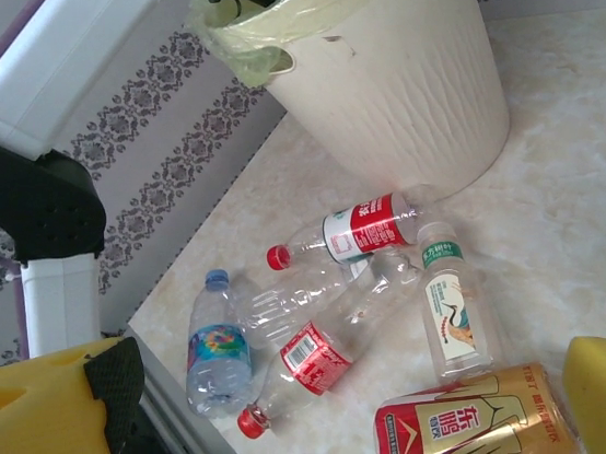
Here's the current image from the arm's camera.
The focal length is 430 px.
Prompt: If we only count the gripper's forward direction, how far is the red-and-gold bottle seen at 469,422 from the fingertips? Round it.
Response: 13cm

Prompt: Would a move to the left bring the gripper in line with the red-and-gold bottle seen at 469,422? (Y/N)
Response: N

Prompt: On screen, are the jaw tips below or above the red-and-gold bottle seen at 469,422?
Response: above

